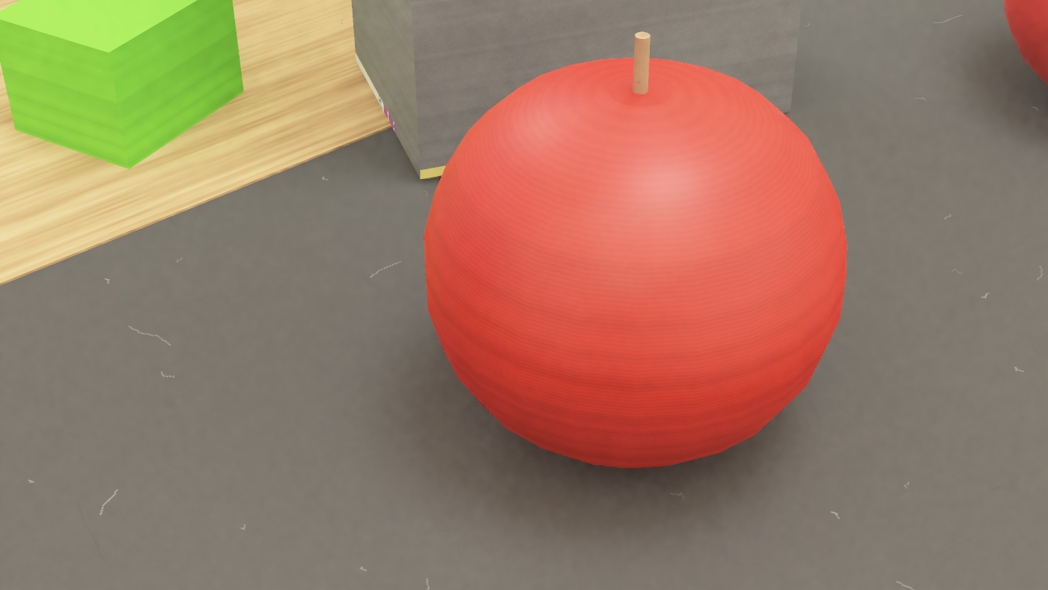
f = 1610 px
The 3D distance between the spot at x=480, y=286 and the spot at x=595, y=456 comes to 4 centimetres.
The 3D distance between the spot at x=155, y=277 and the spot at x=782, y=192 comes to 15 centimetres.
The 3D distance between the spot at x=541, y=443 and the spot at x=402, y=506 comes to 3 centimetres.
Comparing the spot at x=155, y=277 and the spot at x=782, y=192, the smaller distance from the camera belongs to the spot at x=782, y=192.
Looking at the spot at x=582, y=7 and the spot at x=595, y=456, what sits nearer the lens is the spot at x=595, y=456.
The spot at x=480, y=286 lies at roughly 26 centimetres from the camera.
